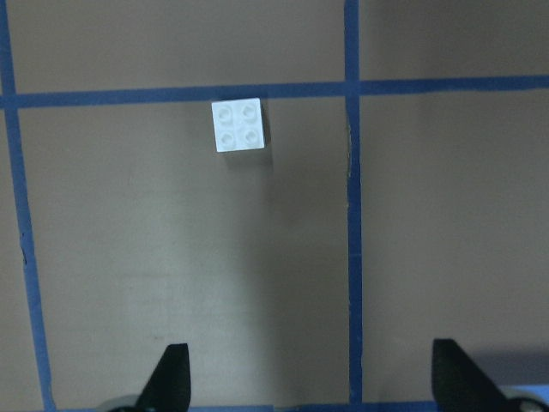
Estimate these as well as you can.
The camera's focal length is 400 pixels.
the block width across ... 32 millimeters
